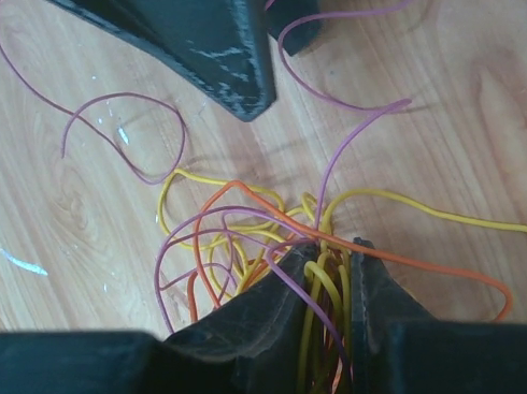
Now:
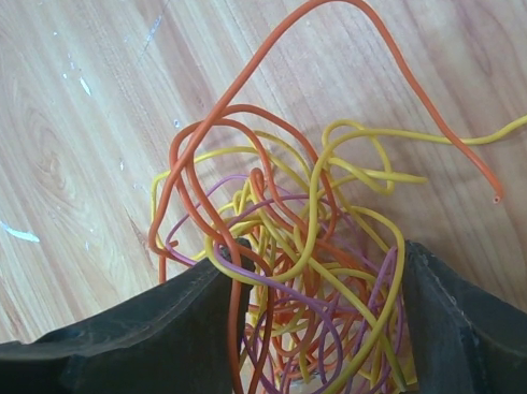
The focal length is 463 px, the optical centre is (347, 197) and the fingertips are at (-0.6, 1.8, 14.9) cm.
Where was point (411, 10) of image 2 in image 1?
[489, 133]
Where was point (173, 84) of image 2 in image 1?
[227, 152]
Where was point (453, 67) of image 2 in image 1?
[522, 190]
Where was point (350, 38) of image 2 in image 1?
[424, 145]
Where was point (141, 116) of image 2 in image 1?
[185, 175]
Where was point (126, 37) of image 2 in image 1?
[178, 97]
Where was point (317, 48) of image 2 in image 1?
[389, 149]
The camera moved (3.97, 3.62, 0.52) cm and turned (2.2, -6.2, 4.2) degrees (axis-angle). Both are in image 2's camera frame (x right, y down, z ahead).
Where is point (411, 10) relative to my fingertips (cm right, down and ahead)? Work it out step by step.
In image 1: (489, 133)
Lens distortion: small
Corrected for the turn = (489, 133) rotated by (-2.2, 6.2, -4.2) degrees = (540, 136)
Shift in x = 540 - 411 = 129 px
Pixels from centre = 540 - 347 = 193 px
Depth = (focal length * move right - pixels from centre * move ahead) / shift = (463 * 3.97 - 193 * 0.52) / 129 = (1838.11 - 100.36) / 129 = 1737.75 / 129 = 13.5 cm
Right of the camera = (x - centre x) * depth / focal length = (411 - 347) * 13.5 / 463 = 1.9 cm
Down from the camera = (y - centre y) * depth / focal length = (10 - 197) * 13.5 / 463 = -5.5 cm
From the fingertips = (right, down, depth) - fingertips = (1.9, -5.5, 13.5) - (-0.6, 1.8, 14.9) = (2.5, -7.3, -1.4) cm
Between the fingers? no
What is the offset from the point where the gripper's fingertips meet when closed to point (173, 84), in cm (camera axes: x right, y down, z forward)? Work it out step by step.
In image 1: (227, 152)
Lens distortion: small
Corrected for the turn = (227, 152) rotated by (-2.2, 6.2, -4.2) degrees = (277, 178)
Shift in x = 277 - 173 = 104 px
Pixels from centre = 277 - 347 = -70 px
Depth = (focal length * move right - pixels from centre * move ahead) / shift = (463 * 3.97 - (-70) * 0.52) / 104 = (1838.11 - (-36.4)) / 104 = 1874.51 / 104 = 18.0 cm
Right of the camera = (x - centre x) * depth / focal length = (173 - 347) * 18.0 / 463 = -6.8 cm
Down from the camera = (y - centre y) * depth / focal length = (84 - 197) * 18.0 / 463 = -4.4 cm
From the fingertips = (right, down, depth) - fingertips = (-6.8, -4.4, 18.0) - (-0.6, 1.8, 14.9) = (-6.2, -6.2, 3.1) cm
Between the fingers? no
